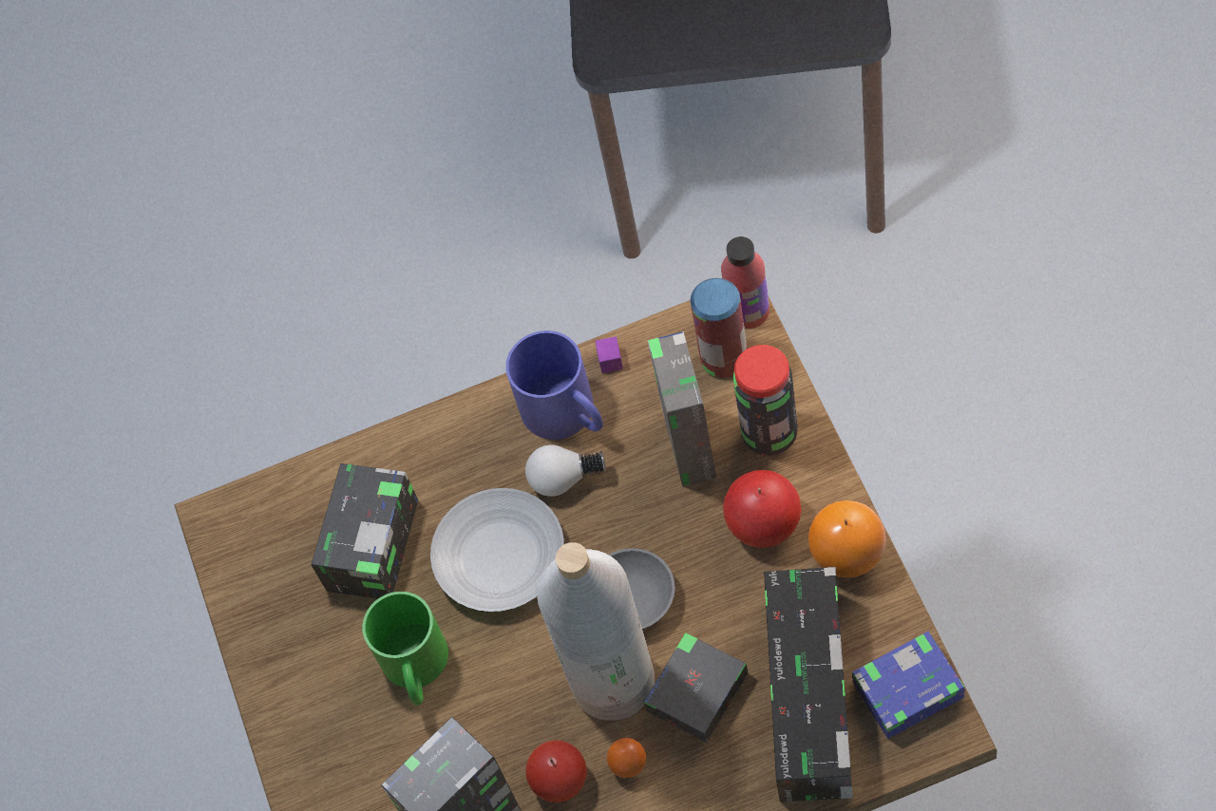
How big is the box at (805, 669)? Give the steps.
True span ≈ 23.3 cm
Edge pixels: (798, 569), (815, 799)
Span in pixels = √((815 − 798)² + (799 − 569)²) = 231 px
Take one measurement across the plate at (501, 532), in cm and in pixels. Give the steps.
True span ≈ 14.1 cm
Edge pixels: (463, 604), (524, 491)
Span in pixels = √((524 − 463)² + (604 − 491)²) = 128 px
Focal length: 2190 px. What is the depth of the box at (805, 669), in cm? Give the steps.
Depth = focal length × true span ÷ span in pixels = 2190 × 23.3 ÷ 231 = 220.9 cm
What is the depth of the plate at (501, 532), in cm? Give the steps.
Depth = focal length × true span ÷ span in pixels = 2190 × 14.1 ÷ 128 = 241.2 cm
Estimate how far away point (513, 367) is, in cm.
238.2
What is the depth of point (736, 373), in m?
2.263
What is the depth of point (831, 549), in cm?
224.5
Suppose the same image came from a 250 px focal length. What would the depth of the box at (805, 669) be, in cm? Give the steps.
Depth = focal length × true span ÷ span in pixels = 250 × 23.3 ÷ 231 = 25.2 cm
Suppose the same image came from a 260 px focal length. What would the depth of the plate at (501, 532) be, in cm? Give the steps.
Depth = focal length × true span ÷ span in pixels = 260 × 14.1 ÷ 128 = 28.6 cm
